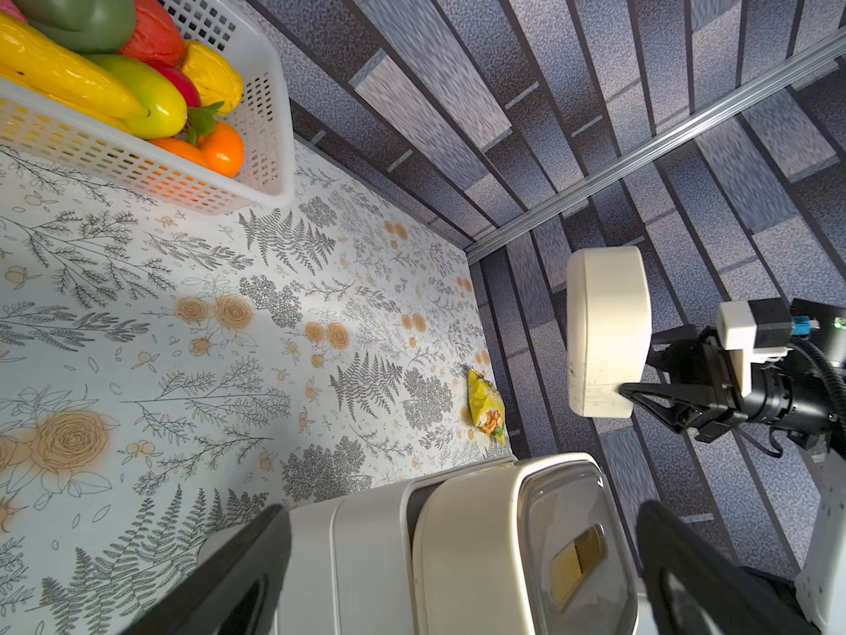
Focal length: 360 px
Which horizontal and vertical shift centers the end effector on the grey lid? -> Right by 2.8 in, down by 5.6 in.
The grey lid: still ahead of the fingertips after they advance 1.1 in in the direction they face? Yes or no? -> Yes.
